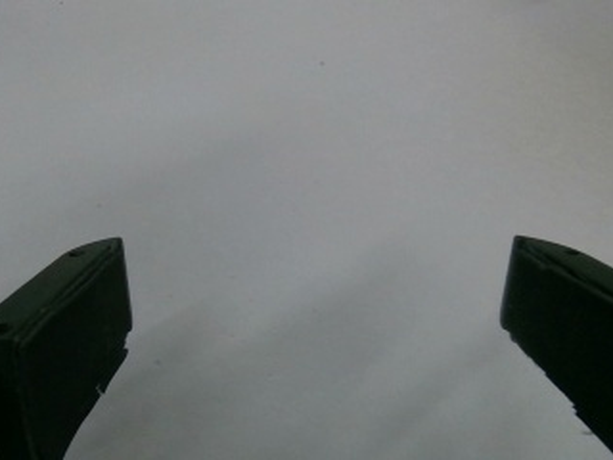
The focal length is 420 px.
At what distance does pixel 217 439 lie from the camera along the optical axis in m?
0.105

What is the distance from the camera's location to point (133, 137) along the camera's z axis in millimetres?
155

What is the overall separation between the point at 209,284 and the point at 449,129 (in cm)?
12.2

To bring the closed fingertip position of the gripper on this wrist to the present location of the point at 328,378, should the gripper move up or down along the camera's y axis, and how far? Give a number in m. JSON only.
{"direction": "down", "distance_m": 0.034}

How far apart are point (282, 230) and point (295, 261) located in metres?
0.012

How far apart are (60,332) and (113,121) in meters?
0.119

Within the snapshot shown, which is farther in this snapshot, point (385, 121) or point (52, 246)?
point (385, 121)

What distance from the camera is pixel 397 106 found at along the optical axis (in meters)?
0.186

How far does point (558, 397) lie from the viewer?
12.6cm

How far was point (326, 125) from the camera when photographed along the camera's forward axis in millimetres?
173

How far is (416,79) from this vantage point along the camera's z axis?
0.649ft

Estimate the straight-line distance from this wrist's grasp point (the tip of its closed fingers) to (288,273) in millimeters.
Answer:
22

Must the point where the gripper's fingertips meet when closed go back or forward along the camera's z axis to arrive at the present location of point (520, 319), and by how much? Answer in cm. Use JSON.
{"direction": "back", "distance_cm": 2.3}

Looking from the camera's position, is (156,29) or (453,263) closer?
(453,263)

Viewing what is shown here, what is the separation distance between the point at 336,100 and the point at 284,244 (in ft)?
0.254

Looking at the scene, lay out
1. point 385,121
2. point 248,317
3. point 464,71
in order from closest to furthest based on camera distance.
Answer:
1. point 248,317
2. point 385,121
3. point 464,71

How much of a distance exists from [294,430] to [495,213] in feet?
0.350

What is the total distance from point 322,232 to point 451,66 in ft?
0.398

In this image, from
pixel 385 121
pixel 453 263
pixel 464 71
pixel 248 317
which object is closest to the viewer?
pixel 248 317

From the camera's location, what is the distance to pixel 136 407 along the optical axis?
10.6 cm

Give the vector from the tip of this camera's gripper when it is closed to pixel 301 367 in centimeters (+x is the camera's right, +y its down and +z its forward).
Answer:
(-0.2, 3.1, 0.5)

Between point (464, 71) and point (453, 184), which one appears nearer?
point (453, 184)

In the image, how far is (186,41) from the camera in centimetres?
19.1

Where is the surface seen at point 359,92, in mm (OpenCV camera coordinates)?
(23, -61, 187)

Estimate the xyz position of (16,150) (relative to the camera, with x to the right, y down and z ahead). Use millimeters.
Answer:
(-106, -29, 143)

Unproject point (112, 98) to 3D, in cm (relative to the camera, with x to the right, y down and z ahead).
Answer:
(-8.0, -5.4, 16.4)

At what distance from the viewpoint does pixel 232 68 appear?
18.5cm
